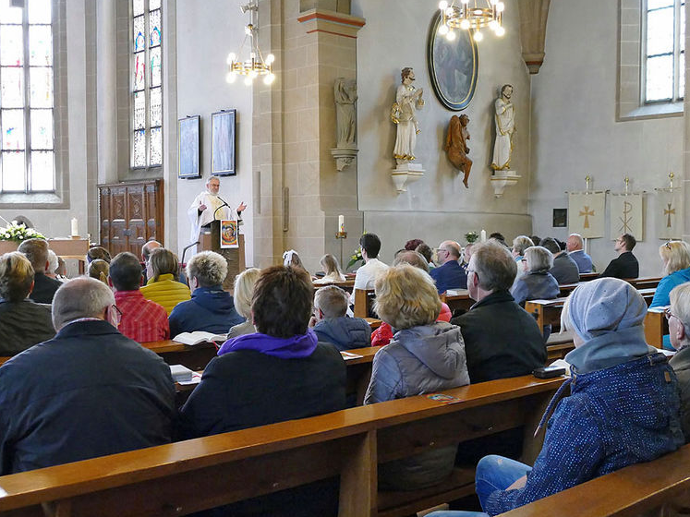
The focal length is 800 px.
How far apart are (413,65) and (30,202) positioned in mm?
8318

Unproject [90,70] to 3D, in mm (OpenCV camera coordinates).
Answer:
(-5105, -3776, 16175)

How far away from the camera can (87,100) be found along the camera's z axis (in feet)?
53.2

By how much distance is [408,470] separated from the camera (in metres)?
3.08

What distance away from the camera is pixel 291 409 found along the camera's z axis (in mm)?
2697

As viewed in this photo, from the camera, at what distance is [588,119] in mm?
14799

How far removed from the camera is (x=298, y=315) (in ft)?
9.09

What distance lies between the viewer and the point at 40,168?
53.9ft

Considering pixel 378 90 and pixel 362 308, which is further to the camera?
pixel 378 90

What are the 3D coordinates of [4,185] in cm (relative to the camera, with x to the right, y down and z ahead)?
(-692, -149, 1630)

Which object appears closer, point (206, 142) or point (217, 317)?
point (217, 317)

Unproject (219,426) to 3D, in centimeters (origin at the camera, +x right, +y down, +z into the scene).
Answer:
(-41, 55, 263)

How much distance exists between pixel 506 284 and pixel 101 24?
14.1m

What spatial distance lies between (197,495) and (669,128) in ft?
43.7

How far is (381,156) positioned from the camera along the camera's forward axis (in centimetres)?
1253

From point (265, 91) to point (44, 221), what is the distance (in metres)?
6.47

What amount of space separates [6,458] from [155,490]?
1.76 ft

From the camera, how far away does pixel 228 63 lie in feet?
41.3

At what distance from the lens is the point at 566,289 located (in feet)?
27.6

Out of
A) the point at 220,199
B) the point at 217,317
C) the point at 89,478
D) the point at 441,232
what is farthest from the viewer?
the point at 441,232

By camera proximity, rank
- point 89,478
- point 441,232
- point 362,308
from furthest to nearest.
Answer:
point 441,232
point 362,308
point 89,478

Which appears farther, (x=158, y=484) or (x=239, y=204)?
(x=239, y=204)

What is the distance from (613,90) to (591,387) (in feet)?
43.9
